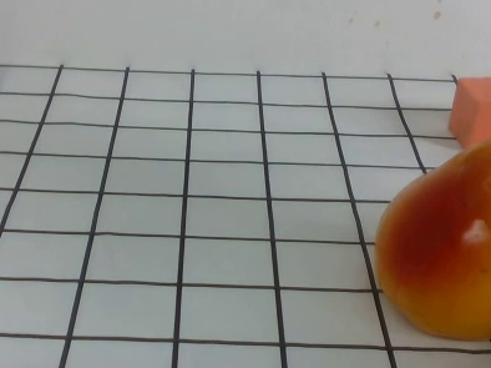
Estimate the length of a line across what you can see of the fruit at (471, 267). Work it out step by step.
Real size: about 10.0 cm
Edges: (471, 147), (471, 339)
Size in pixels = 339 - 147 = 192 px
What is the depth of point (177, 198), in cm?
50.2
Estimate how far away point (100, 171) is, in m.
0.52
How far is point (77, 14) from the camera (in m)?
0.61
